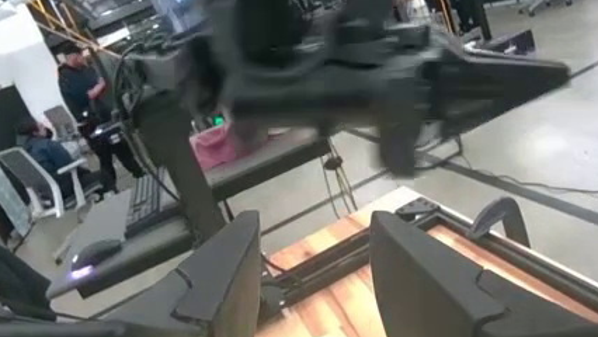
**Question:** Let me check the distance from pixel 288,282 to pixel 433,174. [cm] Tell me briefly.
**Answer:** My estimate is 229.5 centimetres.

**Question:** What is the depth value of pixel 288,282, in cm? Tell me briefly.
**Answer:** 79.5 centimetres, roughly.

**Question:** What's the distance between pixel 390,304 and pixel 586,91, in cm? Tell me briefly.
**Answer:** Around 363.5 centimetres, point to point.

